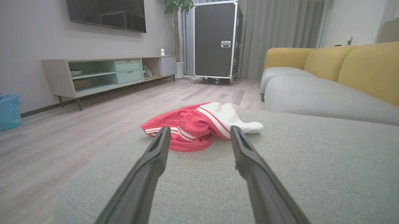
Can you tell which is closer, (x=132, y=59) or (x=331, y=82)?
(x=331, y=82)

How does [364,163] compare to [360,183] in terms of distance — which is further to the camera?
[364,163]

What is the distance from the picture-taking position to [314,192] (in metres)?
0.21

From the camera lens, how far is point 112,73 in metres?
1.82

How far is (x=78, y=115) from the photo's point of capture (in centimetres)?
143.8

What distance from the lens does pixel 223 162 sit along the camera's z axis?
0.887 ft

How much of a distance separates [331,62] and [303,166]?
74.30 inches

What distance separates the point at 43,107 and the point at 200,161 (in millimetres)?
2053

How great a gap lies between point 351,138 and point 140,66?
235.3 centimetres

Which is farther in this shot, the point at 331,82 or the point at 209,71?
the point at 209,71

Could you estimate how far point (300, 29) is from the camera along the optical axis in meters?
2.96

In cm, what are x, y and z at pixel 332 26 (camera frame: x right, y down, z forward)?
(212.0, -147.4, 231.6)

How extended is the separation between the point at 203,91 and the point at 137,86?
3.934ft

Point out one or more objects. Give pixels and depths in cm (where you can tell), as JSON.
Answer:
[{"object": "dark screen", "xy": [106, 12], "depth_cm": 184.9}, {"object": "blue plastic basket", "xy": [7, 110]}, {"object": "black wheeled flight case", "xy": [215, 41], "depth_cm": 254.2}]

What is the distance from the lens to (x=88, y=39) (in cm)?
180.2

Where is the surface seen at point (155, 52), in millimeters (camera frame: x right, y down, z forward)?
(-859, -1289, 2959)

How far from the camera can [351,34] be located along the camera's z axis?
5.811 ft

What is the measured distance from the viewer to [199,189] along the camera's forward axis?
223 millimetres
